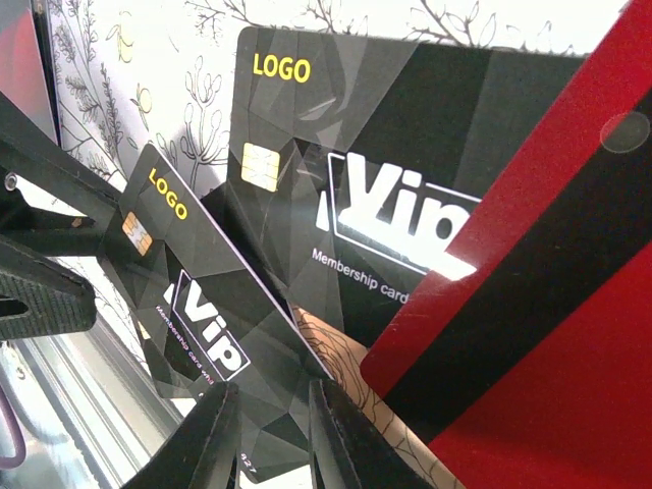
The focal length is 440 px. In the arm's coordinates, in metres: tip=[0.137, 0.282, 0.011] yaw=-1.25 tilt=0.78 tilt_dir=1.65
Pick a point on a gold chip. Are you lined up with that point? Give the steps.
Gold chip: pixel (260, 162)
Spot straight below the gripper: (304, 389)
Gap right in the image ≈ -0.014 m
Gap up in the image ≈ 0.051 m
Image right, in the arm's axes = (cos(yaw), sin(yaw)) = (cos(-1.25), sin(-1.25)) = (0.315, -0.949)
Image up, in the arm's axes = (-sin(yaw), cos(yaw)) = (0.949, 0.315)
Move = gap right × image right + gap up × image up = -0.014 × (0.315, -0.949) + 0.051 × (0.949, 0.315) = (0.044, 0.029) m
Goal = tip + move = (0.137, 0.282) + (0.044, 0.029) = (0.181, 0.311) m
Distance to move = √(0.044² + 0.029²) = 0.053 m
Lined up (within 0.02 m)? 0.053 ≥ 0.02, so no
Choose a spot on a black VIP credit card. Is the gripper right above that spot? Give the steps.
Black VIP credit card: pixel (383, 124)
Spot straight below the gripper: (304, 389)
Gap right in the image ≈ 0.017 m
Gap up in the image ≈ 0.059 m
Image right, in the arm's axes = (cos(yaw), sin(yaw)) = (cos(-1.25), sin(-1.25)) = (0.315, -0.949)
Image up, in the arm's axes = (-sin(yaw), cos(yaw)) = (0.949, 0.315)
Move = gap right × image right + gap up × image up = 0.017 × (0.315, -0.949) + 0.059 × (0.949, 0.315) = (0.061, 0.002) m
Goal = tip + move = (0.137, 0.282) + (0.061, 0.002) = (0.198, 0.284) m
Distance to move = √(0.061² + 0.002²) = 0.061 m
Lined up (within 0.02 m)? 0.061 ≥ 0.02, so no
